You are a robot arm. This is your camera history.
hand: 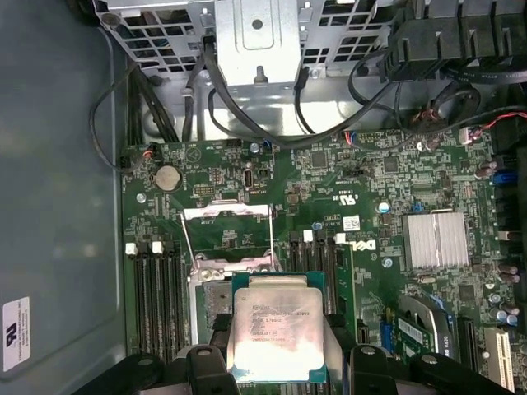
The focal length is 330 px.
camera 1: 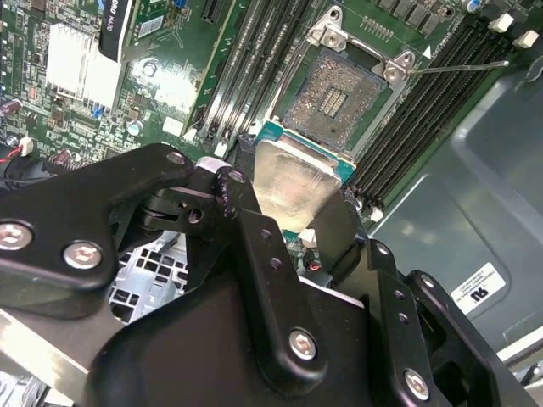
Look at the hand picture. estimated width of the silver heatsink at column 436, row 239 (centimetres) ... 5
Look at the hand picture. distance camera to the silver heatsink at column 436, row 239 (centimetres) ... 25
